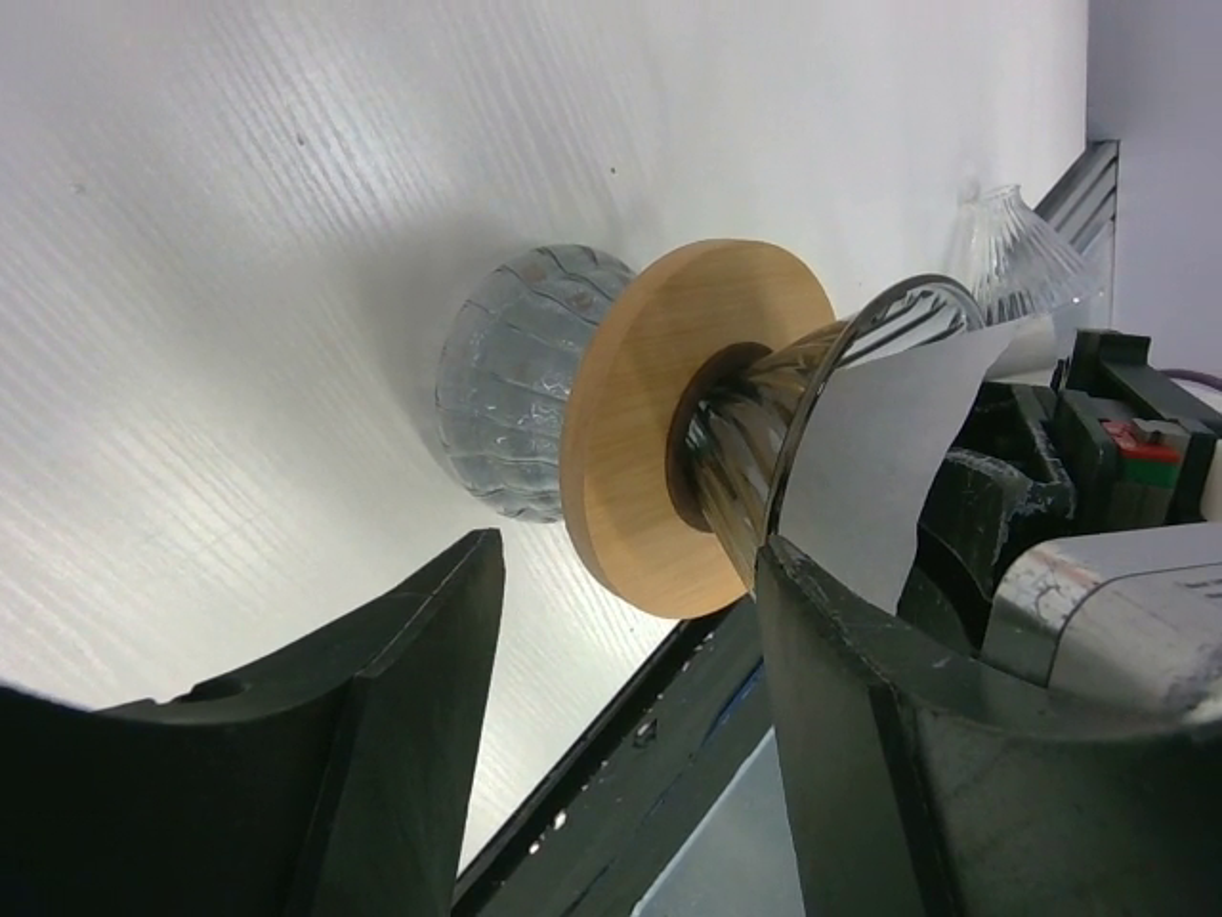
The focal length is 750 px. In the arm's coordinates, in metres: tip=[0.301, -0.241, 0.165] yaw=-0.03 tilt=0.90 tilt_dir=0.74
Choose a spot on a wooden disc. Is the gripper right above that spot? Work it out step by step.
Wooden disc: at (718, 295)
Where the gripper would land: (342, 426)
Error right in the image: about 0.068 m
Error up in the image: about 0.046 m
Image right, in the arm's axes = (cos(yaw), sin(yaw)) = (cos(-0.03), sin(-0.03)) = (1.000, -0.030)
Image up, in the arm's axes = (-sin(yaw), cos(yaw)) = (0.030, 1.000)
Move = error right * image right + error up * image up = 0.068 * (1.000, -0.030) + 0.046 * (0.030, 1.000) = (0.069, 0.044) m
New position = tip + move = (0.301, -0.241) + (0.069, 0.044) = (0.370, -0.197) m
Length of the move = sqrt(0.069^2 + 0.044^2) = 0.082 m
Lined up (within 0.02 m)? 0.082 >= 0.02, so no
